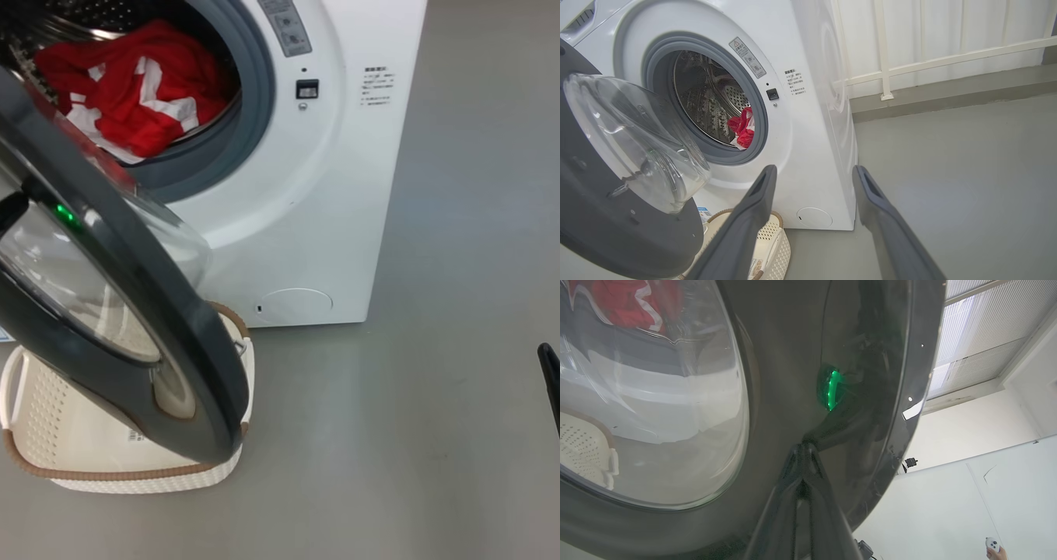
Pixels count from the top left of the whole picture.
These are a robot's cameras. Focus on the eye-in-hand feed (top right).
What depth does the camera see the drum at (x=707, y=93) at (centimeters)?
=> Around 68.9 centimeters.
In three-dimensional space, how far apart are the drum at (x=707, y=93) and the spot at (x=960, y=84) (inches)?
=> Around 49.7 inches.
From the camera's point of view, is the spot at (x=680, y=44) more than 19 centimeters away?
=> Yes.
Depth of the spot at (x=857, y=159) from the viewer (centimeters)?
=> Around 78.2 centimeters.
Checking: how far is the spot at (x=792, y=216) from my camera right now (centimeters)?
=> Around 55.9 centimeters.
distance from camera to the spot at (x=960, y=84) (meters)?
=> Around 1.020 meters.
